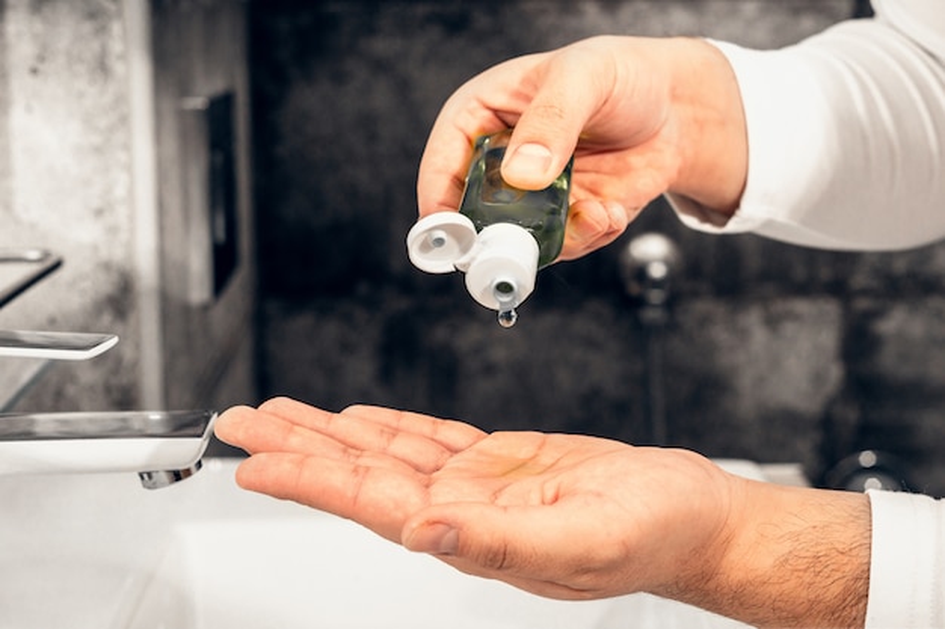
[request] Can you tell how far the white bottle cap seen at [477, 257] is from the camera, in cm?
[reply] ~64.2 centimeters
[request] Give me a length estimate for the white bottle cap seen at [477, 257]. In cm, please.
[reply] ~4.6 centimeters
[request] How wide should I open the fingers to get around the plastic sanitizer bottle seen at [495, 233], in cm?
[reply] ~4.6 centimeters
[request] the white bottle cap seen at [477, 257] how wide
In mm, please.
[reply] ~25 millimeters
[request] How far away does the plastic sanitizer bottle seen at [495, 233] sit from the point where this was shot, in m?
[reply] ~0.651 meters
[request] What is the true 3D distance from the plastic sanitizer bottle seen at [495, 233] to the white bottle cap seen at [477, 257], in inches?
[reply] ~0.5 inches
